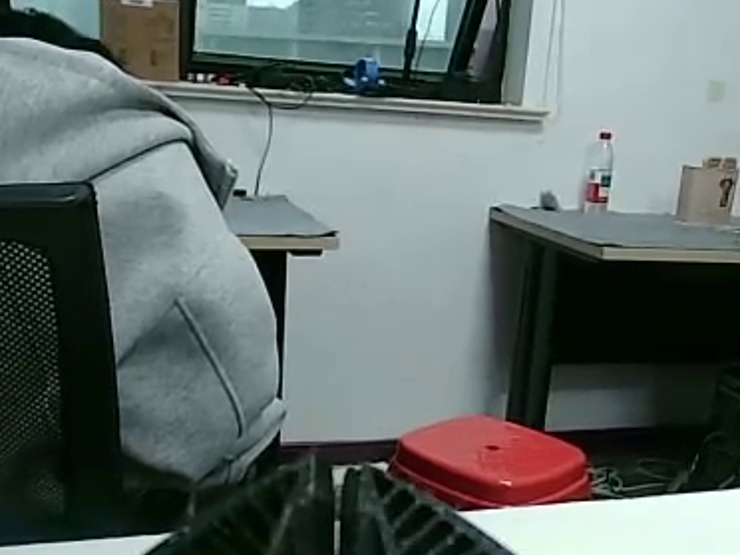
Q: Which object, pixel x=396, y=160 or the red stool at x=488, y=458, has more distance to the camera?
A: Of pixel x=396, y=160 and the red stool at x=488, y=458, the one sitting further away is pixel x=396, y=160.
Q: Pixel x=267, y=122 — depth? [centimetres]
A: The camera's distance to pixel x=267, y=122 comes out to 148 centimeters.
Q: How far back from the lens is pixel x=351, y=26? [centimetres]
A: The z-distance from the camera to pixel x=351, y=26 is 164 centimeters.
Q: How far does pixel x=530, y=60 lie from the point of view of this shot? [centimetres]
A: Pixel x=530, y=60 sits 161 centimeters from the camera.
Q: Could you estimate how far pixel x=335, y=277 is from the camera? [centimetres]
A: The image puts pixel x=335, y=277 at a depth of 155 centimeters.
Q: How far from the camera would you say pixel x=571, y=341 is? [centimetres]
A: Judging by eye, pixel x=571, y=341 is 154 centimeters from the camera.
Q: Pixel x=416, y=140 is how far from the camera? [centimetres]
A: Pixel x=416, y=140 is at a depth of 155 centimeters.
